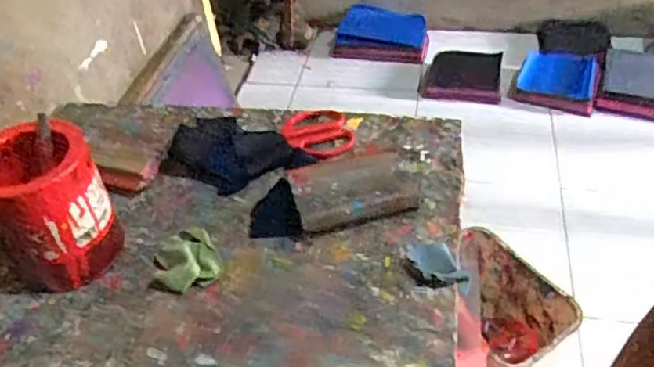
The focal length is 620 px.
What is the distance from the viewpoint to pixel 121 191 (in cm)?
73.6

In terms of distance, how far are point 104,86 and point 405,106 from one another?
121.2 centimetres

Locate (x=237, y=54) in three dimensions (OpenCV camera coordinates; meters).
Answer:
(-0.332, -0.484, 2.300)

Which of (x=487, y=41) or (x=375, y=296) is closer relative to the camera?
(x=375, y=296)

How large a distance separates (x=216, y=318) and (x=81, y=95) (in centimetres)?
53.0

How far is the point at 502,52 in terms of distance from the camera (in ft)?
7.041

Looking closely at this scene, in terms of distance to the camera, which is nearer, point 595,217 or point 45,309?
point 45,309

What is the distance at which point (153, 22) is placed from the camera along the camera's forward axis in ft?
3.741

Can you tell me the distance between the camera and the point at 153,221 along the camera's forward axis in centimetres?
70.6

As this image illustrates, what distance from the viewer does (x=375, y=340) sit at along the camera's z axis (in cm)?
56.6

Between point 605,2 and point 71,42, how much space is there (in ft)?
6.007

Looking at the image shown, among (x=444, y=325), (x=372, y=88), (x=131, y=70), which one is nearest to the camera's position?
(x=444, y=325)

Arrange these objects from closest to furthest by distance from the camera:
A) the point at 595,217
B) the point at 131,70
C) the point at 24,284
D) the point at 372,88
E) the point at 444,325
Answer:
the point at 444,325
the point at 24,284
the point at 131,70
the point at 595,217
the point at 372,88

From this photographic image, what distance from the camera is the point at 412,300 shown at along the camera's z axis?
0.593 m

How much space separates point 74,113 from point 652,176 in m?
1.505

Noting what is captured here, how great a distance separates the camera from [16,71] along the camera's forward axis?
82.3cm

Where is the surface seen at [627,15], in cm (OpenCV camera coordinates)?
(103.5, -57.9, 205.6)

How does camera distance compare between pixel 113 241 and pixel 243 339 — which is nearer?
pixel 243 339

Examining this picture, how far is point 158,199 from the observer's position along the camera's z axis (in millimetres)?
730

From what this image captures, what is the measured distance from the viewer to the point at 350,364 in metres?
0.551

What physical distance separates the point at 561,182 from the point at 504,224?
216 mm

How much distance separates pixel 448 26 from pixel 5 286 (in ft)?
6.608

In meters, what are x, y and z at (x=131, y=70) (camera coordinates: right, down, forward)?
(-0.348, -0.204, 1.110)
